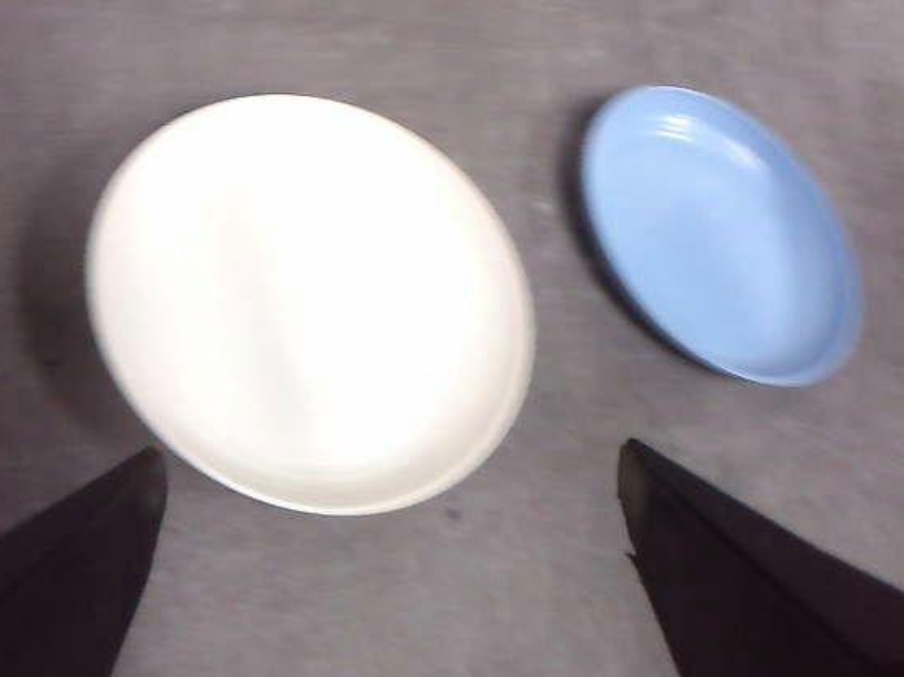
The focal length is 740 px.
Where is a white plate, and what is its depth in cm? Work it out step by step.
Location: (310, 303)
Edges: (106, 187), (513, 420)
Apparent span = √((513 - 106)² + (420 - 187)²) = 469 px
Real span ≈ 20.7 cm
Distance = focal length · real span / apparent span = 740 · 20.7 / 469 = 32.7 cm
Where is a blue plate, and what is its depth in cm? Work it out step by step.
Location: (720, 233)
Edges: (594, 114), (841, 360)
Apparent span = √((841 - 594)² + (360 - 114)²) = 349 px
Real span ≈ 20.7 cm
Distance = focal length · real span / apparent span = 740 · 20.7 / 349 = 43.9 cm
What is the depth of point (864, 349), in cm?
49.5
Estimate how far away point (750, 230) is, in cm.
49.3
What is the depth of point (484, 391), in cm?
35.3
